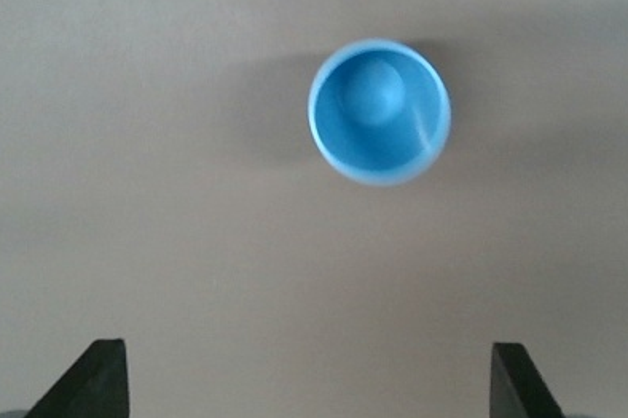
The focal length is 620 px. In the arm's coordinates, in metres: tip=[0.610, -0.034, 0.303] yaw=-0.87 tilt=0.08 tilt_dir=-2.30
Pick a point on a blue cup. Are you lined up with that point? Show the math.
Blue cup: at (380, 115)
Where the gripper would land: (329, 166)
Gap right in the picture ~ 0.036 m
Gap up in the picture ~ 0.038 m
Picture right, in the arm's axes = (cos(yaw), sin(yaw)) = (cos(-0.87), sin(-0.87)) = (0.645, -0.764)
Picture up, in the arm's axes = (-sin(yaw), cos(yaw)) = (0.764, 0.645)
Move = gap right * picture right + gap up * picture up = 0.036 * (0.645, -0.764) + 0.038 * (0.764, 0.645) = (0.052, -0.003) m
Goal = tip + move = (0.610, -0.034) + (0.052, -0.003) = (0.662, -0.037) m
Distance to move = sqrt(0.052**2 + (-0.003)**2) = 0.052 m
Lined up (within 0.02 m)? 0.052 >= 0.02, so no
